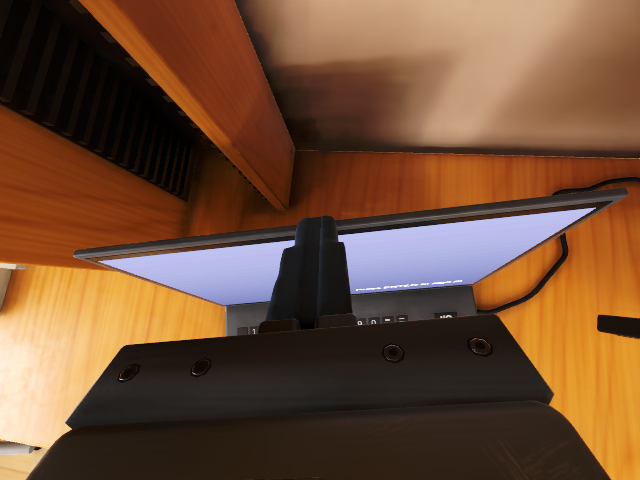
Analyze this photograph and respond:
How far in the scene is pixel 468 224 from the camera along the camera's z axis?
177 millimetres

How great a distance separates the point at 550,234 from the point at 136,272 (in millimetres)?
328

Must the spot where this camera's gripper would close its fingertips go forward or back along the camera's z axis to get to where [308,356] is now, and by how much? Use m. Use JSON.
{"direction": "back", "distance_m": 0.093}

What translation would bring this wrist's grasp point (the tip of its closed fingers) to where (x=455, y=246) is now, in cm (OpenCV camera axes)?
(10.7, 0.6, 6.1)

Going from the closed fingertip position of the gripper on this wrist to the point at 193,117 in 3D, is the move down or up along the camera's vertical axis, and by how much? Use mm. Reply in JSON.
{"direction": "up", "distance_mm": 90}

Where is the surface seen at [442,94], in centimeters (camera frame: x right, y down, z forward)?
(14.7, -17.5, 32.6)

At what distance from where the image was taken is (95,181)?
296mm

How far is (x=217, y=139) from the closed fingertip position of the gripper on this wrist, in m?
0.144

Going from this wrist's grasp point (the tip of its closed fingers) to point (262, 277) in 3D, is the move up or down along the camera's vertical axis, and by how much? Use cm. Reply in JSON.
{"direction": "down", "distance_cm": 3.7}

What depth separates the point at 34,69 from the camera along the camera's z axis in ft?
0.755

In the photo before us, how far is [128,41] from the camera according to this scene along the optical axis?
140mm

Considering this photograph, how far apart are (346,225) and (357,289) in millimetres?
185

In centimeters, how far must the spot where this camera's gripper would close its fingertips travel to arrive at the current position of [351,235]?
3.6

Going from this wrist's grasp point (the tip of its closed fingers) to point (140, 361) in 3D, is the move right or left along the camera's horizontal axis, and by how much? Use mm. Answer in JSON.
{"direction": "left", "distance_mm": 43}

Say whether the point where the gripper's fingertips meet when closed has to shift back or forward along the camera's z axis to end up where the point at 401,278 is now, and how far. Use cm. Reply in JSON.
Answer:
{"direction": "forward", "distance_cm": 14.7}

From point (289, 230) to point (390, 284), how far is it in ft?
0.626

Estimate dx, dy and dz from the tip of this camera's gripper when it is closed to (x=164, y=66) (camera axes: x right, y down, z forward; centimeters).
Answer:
(-8.8, -9.8, 0.1)

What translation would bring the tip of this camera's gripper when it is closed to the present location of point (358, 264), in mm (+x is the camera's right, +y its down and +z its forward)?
(35, 23, 90)

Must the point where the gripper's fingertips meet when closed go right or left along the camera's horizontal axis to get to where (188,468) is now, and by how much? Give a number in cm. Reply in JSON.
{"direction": "left", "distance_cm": 2.1}

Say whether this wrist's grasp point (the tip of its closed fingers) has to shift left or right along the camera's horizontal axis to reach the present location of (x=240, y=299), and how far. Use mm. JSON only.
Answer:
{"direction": "left", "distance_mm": 103}
